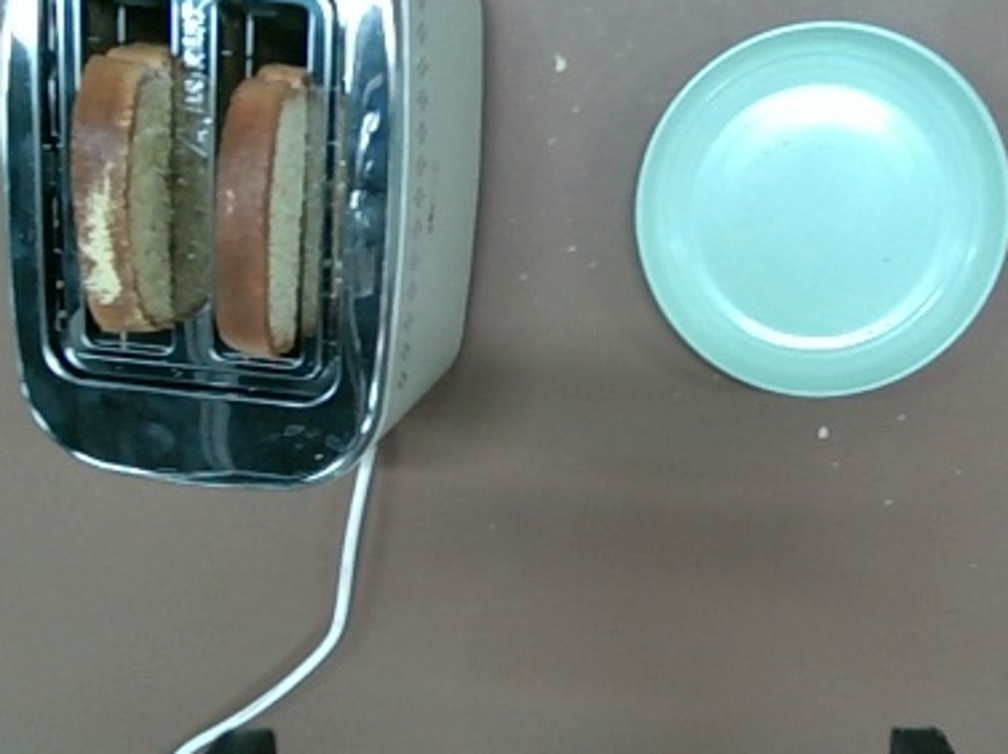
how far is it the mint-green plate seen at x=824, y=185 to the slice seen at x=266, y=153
0.307 m
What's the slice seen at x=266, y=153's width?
0.033 m
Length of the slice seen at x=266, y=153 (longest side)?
0.106 m
